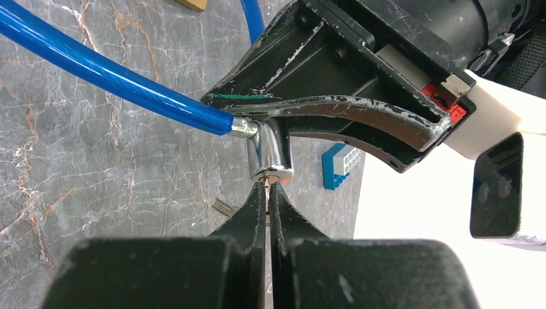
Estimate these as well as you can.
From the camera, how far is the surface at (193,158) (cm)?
roughly 26.1 cm
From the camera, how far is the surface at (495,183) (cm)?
roughly 11.8 cm
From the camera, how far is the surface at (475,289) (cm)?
roughly 53.8 cm
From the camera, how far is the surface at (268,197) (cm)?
roughly 12.0 cm
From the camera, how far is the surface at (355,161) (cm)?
roughly 48.7 cm
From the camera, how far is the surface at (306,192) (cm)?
roughly 44.4 cm
